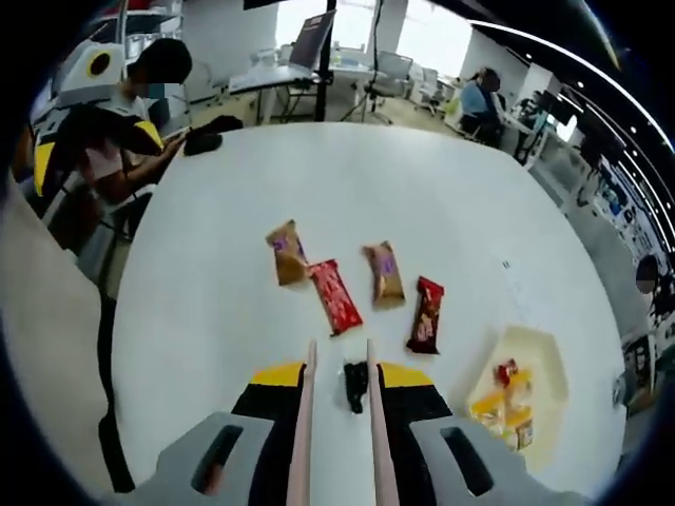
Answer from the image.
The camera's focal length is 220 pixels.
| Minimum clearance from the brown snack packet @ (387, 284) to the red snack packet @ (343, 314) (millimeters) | 23 |
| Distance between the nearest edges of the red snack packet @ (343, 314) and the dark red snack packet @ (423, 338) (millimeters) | 51 |
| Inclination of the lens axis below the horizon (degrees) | 53 |
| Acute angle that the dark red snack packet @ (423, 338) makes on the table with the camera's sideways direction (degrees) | 71 |
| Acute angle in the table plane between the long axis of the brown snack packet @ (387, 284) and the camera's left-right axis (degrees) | 83 |
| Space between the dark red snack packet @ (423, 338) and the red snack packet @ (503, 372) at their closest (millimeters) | 87 |
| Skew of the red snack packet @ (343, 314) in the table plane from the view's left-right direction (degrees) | 68 |
